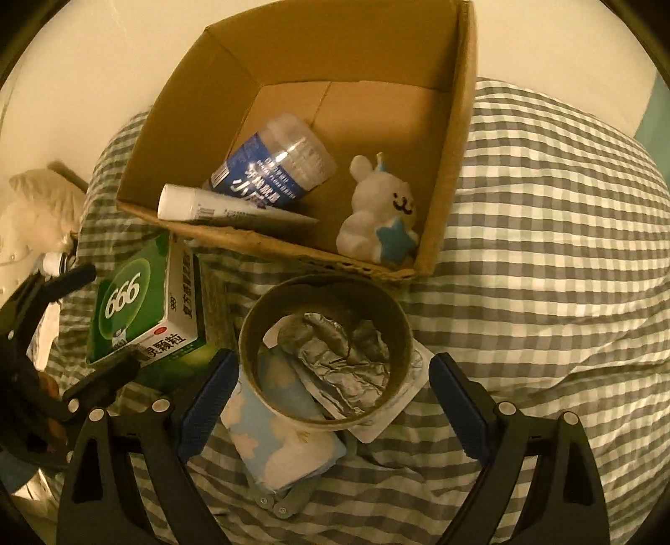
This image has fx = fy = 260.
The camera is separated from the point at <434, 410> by 130 mm.
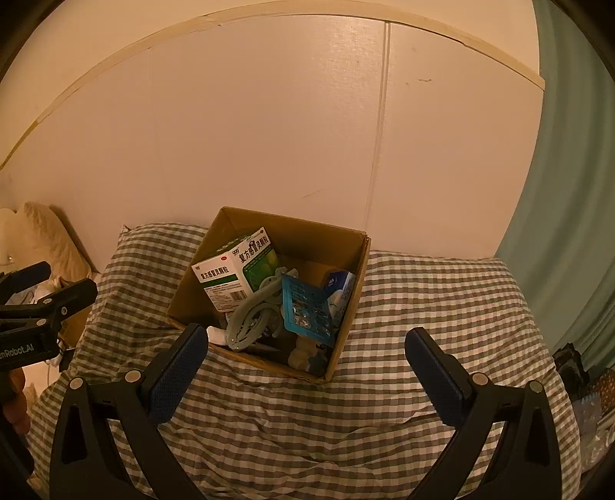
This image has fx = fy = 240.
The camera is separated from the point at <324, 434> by 230 mm.
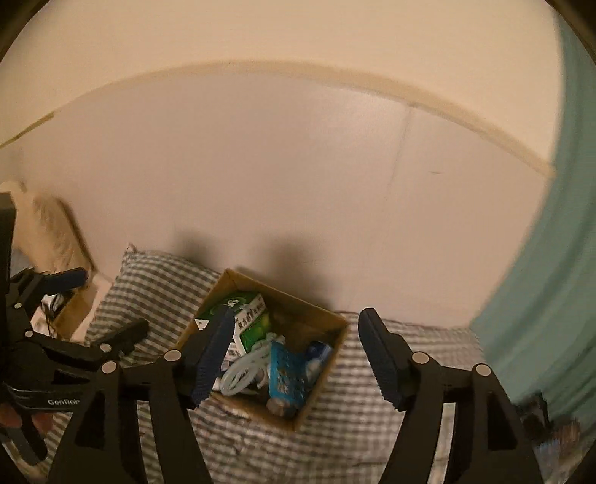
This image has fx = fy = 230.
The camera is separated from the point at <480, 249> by 340 mm.
